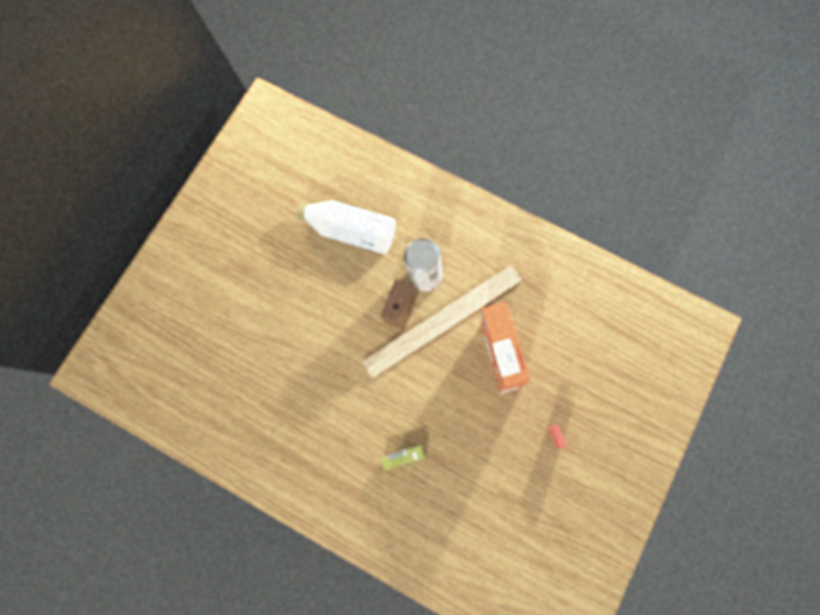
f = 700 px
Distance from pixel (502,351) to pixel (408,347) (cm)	19.5 cm
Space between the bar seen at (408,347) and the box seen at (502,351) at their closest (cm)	2.4 cm
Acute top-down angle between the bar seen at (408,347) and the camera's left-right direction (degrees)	32°
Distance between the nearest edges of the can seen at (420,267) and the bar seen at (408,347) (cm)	3.8 cm
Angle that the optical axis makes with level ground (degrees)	78°
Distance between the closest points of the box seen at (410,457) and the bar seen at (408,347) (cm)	12.1 cm
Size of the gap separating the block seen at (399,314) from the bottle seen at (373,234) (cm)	5.7 cm
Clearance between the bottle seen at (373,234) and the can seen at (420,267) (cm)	4.9 cm
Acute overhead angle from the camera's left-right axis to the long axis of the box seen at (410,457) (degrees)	16°
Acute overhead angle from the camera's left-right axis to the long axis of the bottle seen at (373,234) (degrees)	18°
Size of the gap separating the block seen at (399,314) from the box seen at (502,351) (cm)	11.3 cm
